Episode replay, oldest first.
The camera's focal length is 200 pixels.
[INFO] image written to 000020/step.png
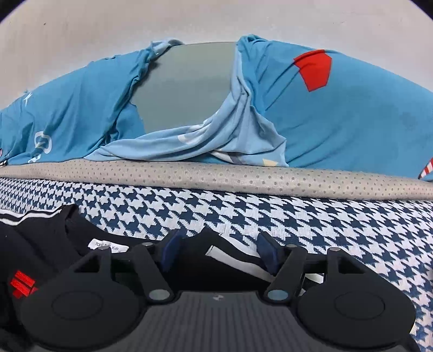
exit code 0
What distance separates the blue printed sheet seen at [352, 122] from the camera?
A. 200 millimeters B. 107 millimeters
A.
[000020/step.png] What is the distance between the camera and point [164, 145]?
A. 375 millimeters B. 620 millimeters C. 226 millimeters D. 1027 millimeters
C.
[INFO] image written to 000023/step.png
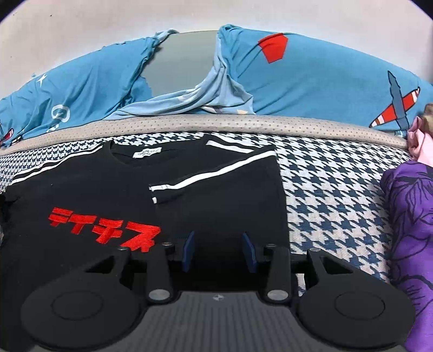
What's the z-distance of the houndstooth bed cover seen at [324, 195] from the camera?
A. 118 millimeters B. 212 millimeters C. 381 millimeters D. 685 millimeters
B.
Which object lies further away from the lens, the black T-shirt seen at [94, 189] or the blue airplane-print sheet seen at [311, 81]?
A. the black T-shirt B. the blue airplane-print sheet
B.
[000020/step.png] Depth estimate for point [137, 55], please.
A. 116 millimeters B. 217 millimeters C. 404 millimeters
B.
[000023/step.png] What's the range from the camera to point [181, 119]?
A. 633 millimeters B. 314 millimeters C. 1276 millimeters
B.
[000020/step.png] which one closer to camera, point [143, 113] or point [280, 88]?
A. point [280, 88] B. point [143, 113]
A.
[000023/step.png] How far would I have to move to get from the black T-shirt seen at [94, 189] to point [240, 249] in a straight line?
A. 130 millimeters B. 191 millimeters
B.
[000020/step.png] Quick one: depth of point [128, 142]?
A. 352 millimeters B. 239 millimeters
B.
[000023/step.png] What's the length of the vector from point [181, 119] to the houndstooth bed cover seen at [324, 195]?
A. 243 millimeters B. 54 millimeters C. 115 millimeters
A.
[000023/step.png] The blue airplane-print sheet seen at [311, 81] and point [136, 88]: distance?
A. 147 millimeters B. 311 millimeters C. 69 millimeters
B.
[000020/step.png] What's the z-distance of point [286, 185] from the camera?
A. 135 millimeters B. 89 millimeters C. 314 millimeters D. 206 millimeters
D.
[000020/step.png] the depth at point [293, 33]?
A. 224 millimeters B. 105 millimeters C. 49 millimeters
A.
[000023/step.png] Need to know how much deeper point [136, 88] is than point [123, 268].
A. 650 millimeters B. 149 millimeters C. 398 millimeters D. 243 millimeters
D.
